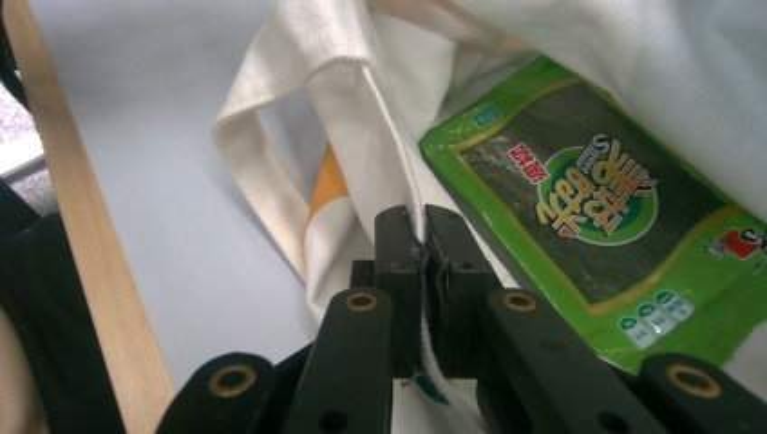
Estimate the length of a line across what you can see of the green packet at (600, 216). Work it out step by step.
Physical size ≈ 14.8 cm
Opposite edges: (477, 104), (740, 343)
Size in pixels = sqrt((740 - 477)^2 + (343 - 104)^2) = 355 px
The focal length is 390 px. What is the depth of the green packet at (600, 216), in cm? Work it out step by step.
Distance from the camera = focal length * physical size / size in pixels = 390 * 14.8 / 355 = 16.3 cm
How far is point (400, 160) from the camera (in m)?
0.103
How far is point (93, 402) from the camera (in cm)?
25.0
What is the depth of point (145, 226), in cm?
20.8
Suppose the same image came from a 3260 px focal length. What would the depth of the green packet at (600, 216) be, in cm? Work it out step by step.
Distance from the camera = focal length * physical size / size in pixels = 3260 * 14.8 / 355 = 135.9 cm
